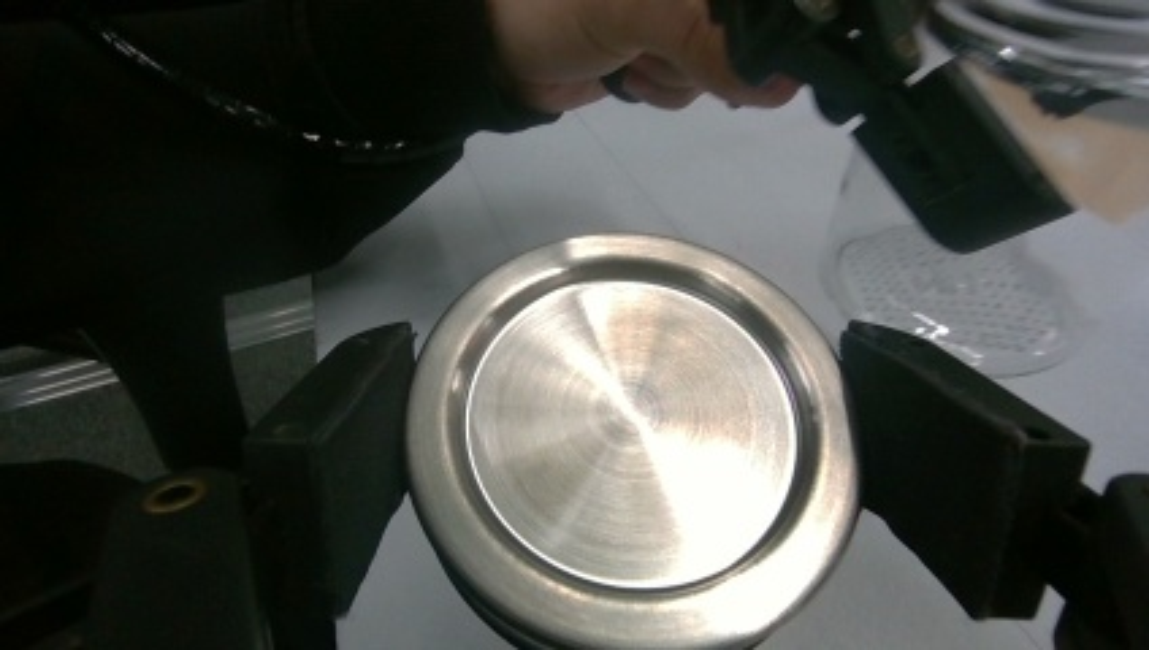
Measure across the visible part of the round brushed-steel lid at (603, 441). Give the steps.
Physical size ≈ 5.8 cm
Edge pixels: (410, 441), (852, 441)
Size in pixels = 852 - 410 = 442 px
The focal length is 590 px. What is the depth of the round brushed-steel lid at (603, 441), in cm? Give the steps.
Depth = focal length * physical size / size in pixels = 590 * 5.8 / 442 = 7.7 cm
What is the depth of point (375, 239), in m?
0.341
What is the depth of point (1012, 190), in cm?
11.0
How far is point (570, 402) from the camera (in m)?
0.083
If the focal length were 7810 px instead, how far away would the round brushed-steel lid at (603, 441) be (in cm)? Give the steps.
Depth = focal length * physical size / size in pixels = 7810 * 5.8 / 442 = 102.5 cm
